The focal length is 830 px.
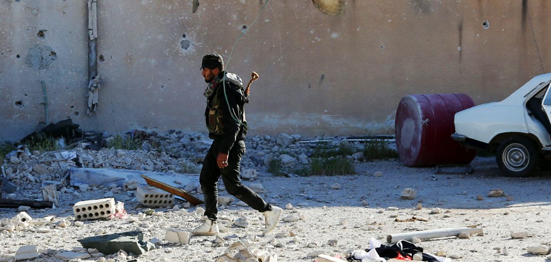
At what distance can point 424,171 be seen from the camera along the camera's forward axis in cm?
1209

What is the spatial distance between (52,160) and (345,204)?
174 inches

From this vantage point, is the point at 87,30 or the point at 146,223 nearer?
the point at 146,223

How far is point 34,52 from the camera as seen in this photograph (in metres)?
14.0

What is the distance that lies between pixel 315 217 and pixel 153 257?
91.9 inches

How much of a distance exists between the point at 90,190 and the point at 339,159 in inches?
147

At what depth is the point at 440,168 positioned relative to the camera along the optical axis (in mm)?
12319

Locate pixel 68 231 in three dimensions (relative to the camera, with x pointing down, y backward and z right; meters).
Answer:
(0.99, -8.34, -2.04)

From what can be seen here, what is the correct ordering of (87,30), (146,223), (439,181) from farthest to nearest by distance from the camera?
1. (87,30)
2. (439,181)
3. (146,223)

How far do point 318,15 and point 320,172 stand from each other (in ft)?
11.8

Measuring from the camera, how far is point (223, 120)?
7.57 m

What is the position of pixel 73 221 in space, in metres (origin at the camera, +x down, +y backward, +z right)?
(0.95, -8.85, -2.12)

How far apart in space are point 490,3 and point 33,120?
8102 mm

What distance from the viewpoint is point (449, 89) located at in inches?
577

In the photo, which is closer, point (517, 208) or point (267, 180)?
point (517, 208)

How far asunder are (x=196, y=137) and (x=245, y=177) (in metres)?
2.89

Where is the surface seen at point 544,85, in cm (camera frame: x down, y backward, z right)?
(-60, -1098, 359)

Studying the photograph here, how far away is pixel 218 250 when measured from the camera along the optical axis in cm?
729

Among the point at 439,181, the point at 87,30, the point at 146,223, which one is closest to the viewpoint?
the point at 146,223

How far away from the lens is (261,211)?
7990 millimetres

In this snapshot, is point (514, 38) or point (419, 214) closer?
point (419, 214)

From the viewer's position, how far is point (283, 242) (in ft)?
25.0

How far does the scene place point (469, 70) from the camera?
47.9 ft
